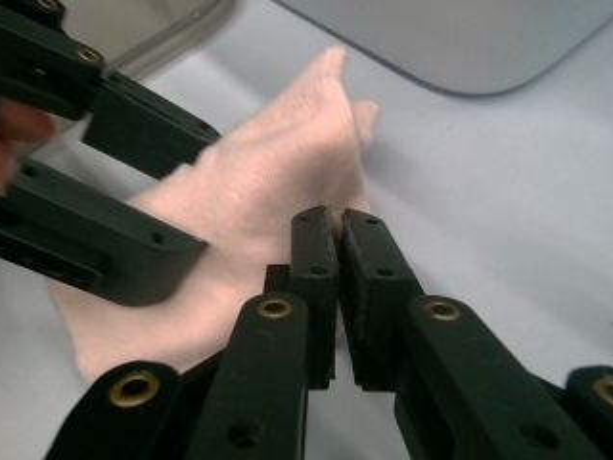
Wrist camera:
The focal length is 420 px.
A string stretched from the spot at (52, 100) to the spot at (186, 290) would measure 0.068 metres.
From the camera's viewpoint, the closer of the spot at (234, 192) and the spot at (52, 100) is the spot at (234, 192).
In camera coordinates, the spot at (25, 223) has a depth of 0.079 metres.
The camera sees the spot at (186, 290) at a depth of 0.094 metres.
